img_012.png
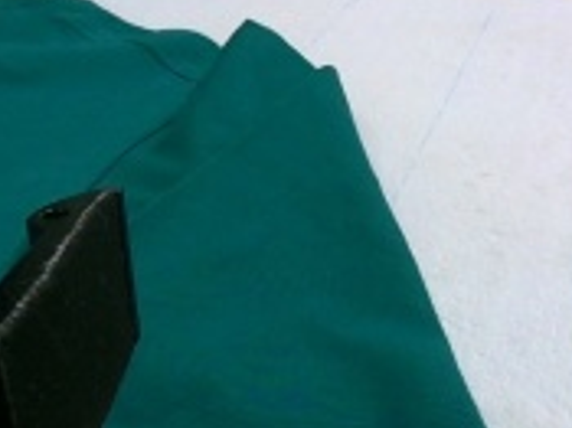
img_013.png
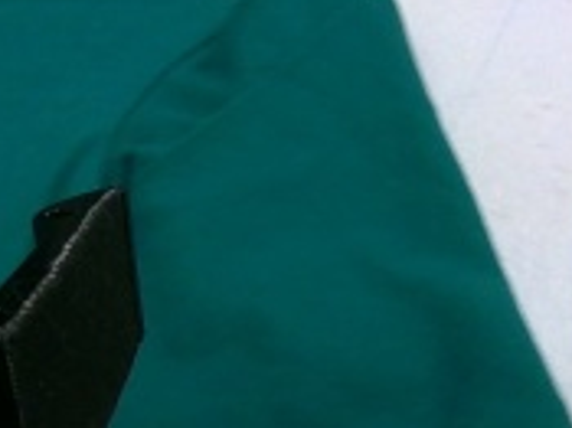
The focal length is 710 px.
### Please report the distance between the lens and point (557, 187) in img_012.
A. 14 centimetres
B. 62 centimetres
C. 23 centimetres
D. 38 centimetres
C.

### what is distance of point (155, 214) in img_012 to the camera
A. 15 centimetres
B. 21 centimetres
B.

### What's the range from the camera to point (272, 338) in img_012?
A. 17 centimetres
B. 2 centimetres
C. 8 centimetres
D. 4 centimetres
A.

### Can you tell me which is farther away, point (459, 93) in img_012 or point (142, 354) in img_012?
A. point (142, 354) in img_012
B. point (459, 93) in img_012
B.

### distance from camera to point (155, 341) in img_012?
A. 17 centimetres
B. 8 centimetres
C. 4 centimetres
A.

